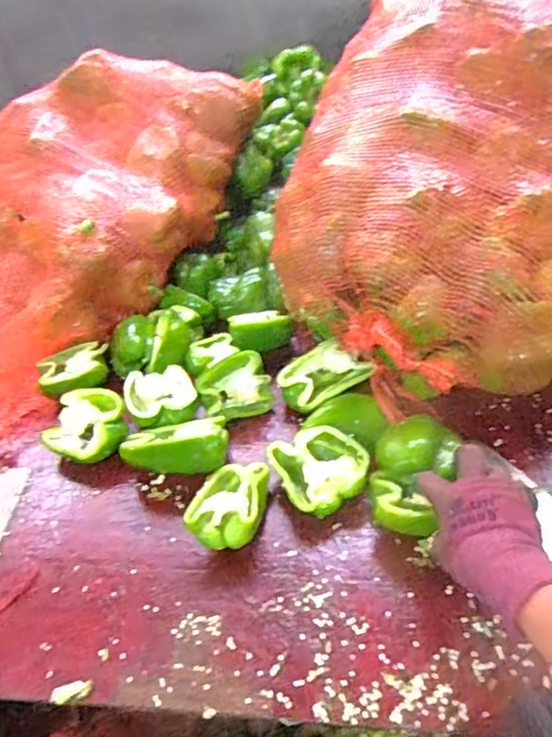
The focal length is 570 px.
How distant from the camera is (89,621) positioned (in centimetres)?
53.6

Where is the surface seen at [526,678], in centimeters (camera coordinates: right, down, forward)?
(20.7, 25.5, 46.9)

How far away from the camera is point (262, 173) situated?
1005 mm

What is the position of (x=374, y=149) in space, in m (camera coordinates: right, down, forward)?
(0.114, -0.254, 0.660)

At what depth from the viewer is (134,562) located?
586 millimetres

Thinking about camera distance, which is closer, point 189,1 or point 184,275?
point 184,275

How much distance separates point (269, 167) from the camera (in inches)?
39.43

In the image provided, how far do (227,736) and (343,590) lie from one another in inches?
12.24

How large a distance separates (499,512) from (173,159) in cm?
69.6

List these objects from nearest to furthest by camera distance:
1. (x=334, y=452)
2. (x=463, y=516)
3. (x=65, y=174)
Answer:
(x=463, y=516), (x=334, y=452), (x=65, y=174)

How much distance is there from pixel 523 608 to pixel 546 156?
48.6cm

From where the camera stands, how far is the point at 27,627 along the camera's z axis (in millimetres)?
539

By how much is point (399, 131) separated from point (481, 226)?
153 millimetres

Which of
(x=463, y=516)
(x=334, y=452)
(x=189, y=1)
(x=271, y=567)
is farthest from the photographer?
(x=189, y=1)

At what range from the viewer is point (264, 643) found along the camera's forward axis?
0.504 meters

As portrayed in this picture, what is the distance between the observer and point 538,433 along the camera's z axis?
0.670m

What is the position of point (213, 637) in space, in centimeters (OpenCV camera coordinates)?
(-5.6, 24.2, 51.1)

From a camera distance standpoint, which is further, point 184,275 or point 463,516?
point 184,275

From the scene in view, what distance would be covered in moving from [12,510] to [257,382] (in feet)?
1.053

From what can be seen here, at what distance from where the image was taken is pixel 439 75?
683mm

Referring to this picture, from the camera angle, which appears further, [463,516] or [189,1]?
[189,1]

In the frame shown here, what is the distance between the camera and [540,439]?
664 mm

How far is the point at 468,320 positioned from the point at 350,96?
1.133 feet
